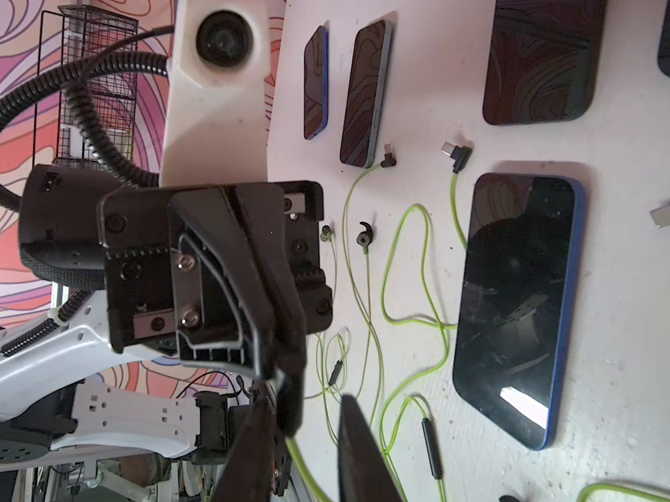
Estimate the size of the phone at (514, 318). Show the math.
True span ≈ 15.2 cm
Edge pixels: (502, 428), (532, 175)
Apparent span = √((532 - 502)² + (428 - 175)²) = 255 px
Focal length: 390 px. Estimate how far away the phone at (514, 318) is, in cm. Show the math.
Distance = focal length × true span / apparent span = 390 × 15.2 / 255 = 23.2 cm
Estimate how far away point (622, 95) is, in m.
0.205
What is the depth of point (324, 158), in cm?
54.5
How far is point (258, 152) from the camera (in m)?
0.178
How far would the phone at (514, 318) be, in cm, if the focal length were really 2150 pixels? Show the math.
Distance = focal length × true span / apparent span = 2150 × 15.2 / 255 = 128.2 cm
